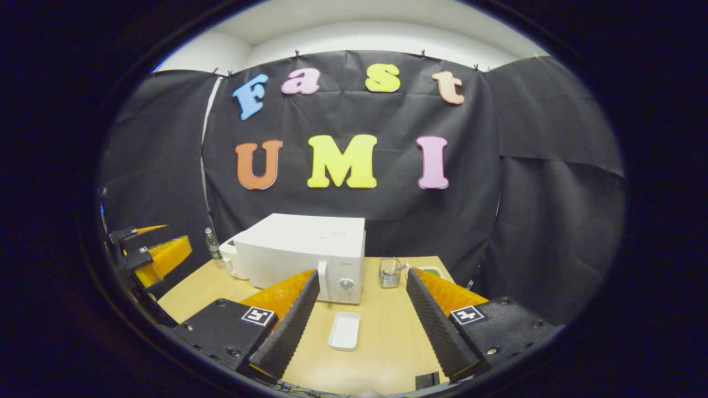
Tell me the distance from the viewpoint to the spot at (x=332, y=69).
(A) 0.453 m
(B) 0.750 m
B
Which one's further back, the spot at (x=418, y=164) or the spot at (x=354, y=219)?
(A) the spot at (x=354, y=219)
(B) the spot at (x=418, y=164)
B
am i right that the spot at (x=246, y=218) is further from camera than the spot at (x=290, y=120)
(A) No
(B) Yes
B
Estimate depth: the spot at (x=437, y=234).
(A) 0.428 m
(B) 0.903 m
B
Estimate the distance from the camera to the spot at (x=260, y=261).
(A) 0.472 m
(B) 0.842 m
A
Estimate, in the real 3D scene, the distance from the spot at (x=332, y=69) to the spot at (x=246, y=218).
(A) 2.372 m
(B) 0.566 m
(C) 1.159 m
C
